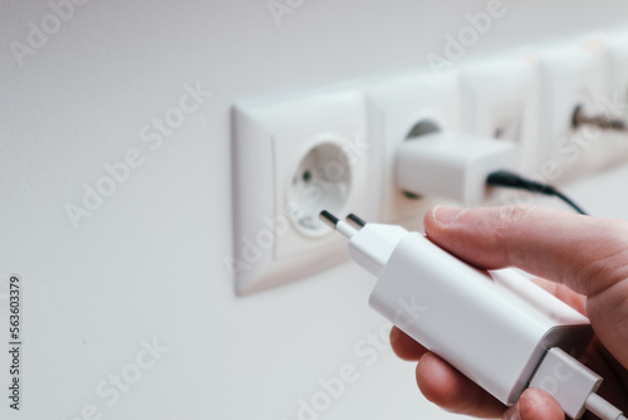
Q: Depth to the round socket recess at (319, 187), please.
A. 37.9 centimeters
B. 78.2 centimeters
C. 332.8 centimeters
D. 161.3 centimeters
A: A. 37.9 centimeters
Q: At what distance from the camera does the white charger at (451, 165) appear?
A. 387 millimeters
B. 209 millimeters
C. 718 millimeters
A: A. 387 millimeters
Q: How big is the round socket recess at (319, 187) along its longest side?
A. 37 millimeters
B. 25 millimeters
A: A. 37 millimeters
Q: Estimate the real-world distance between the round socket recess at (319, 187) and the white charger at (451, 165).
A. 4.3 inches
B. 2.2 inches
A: B. 2.2 inches
